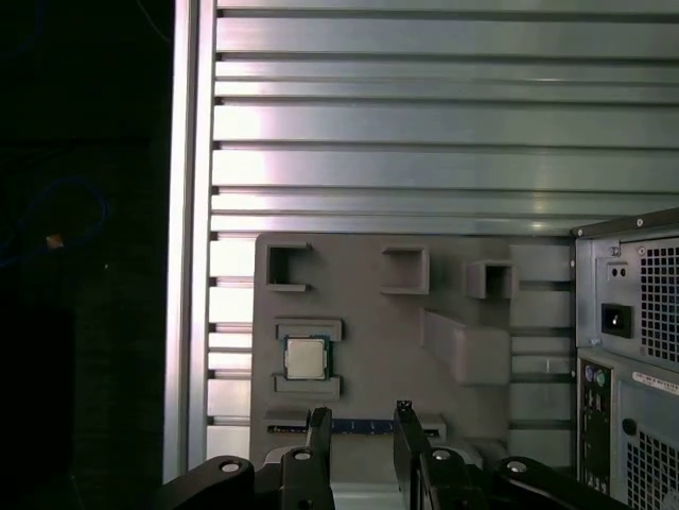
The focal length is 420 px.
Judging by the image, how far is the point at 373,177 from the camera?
1.206ft

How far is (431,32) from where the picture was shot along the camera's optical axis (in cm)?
37.2

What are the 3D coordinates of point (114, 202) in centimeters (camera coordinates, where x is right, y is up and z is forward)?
(-66.5, 17.0, 122.7)

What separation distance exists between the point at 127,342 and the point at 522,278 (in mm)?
1171

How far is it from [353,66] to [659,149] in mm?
281

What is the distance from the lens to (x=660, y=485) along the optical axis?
0.853 ft

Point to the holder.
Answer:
(372,340)

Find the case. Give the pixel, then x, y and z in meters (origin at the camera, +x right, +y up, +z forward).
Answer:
[632, 351], at (0.214, -0.066, 0.303)

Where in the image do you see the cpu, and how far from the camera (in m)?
[306,360], 0.342 m

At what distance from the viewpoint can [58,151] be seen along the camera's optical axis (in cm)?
123.1

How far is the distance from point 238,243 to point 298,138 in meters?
0.107

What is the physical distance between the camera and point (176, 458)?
0.358m

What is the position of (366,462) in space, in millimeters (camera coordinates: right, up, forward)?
(22, -170, 351)

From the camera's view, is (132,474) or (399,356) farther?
(132,474)

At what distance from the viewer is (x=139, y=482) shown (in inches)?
47.08

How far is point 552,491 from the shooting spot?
0.312 ft

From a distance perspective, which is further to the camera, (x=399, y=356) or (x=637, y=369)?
(x=399, y=356)

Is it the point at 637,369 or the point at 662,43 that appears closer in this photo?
the point at 637,369

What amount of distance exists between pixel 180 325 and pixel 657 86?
0.471 meters

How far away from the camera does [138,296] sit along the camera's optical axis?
1.218 meters
